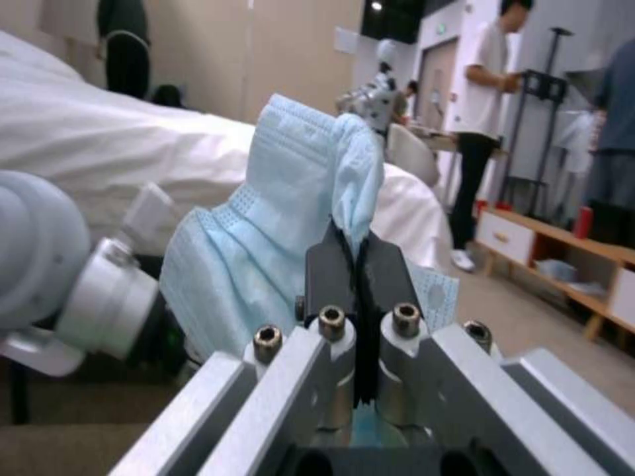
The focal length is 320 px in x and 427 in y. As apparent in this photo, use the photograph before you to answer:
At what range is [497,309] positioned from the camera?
72.19 inches

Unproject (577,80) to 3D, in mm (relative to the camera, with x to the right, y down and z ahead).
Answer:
(2955, -1345, 3684)

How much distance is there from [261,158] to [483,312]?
1.871 metres

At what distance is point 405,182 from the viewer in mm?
858

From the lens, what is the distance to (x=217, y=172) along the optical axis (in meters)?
0.714

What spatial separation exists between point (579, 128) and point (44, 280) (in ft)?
16.351

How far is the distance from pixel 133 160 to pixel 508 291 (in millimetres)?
2239

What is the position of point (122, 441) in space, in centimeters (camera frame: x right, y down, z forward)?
(-44.4, 34.5, 71.8)

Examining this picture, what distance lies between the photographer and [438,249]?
866mm

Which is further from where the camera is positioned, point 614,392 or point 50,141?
point 614,392

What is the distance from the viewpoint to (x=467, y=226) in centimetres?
250.5

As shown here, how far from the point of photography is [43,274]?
27.4 centimetres

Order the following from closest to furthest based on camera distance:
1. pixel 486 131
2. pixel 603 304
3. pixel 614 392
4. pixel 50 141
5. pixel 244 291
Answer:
pixel 244 291, pixel 50 141, pixel 614 392, pixel 603 304, pixel 486 131

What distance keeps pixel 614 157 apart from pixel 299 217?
2831mm

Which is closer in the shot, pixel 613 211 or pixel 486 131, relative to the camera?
pixel 613 211

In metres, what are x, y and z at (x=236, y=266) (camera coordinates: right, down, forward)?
(-0.042, 0.011, 0.162)

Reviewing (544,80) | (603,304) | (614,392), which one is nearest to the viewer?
(614,392)

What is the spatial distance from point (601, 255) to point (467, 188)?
2.998ft

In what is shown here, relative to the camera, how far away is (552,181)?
3.937 metres

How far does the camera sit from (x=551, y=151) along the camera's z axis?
12.899 ft

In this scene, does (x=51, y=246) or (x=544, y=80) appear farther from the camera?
(x=544, y=80)

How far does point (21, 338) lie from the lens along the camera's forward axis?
284 mm

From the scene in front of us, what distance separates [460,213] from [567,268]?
0.790 m
